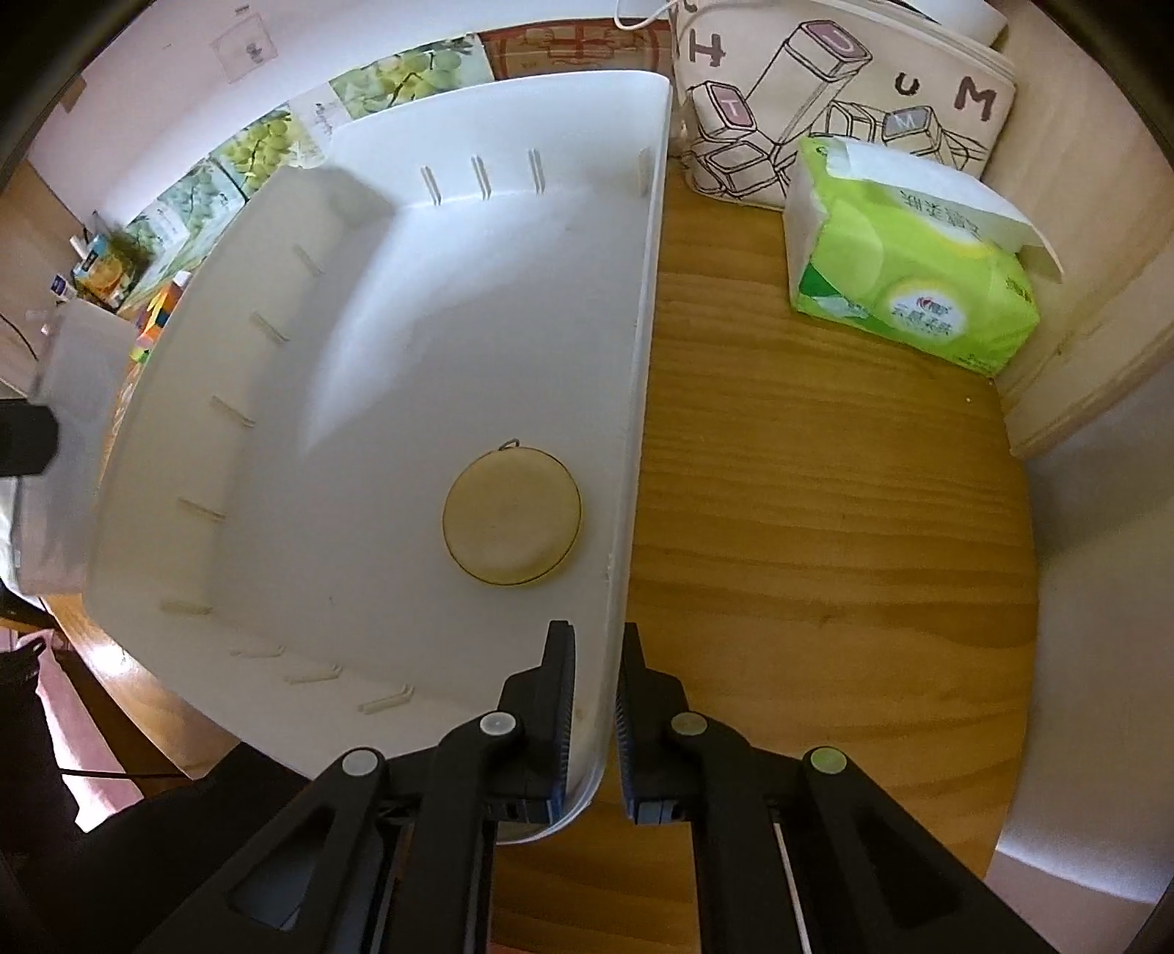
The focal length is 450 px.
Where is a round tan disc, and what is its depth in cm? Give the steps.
Pixel: (511, 508)
Opposite edges: (461, 567), (563, 465)
Size in pixels = sqrt((563 - 461)**2 + (567 - 465)**2) = 144 px
Actual size ~ 5.2 cm
Depth = focal length * actual size / size in pixels = 450 * 5.2 / 144 = 16.2 cm
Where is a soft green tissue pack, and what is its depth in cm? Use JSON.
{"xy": [902, 246], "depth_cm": 12.8}
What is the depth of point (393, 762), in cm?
6.9
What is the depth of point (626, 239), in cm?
20.6
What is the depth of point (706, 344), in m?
0.187
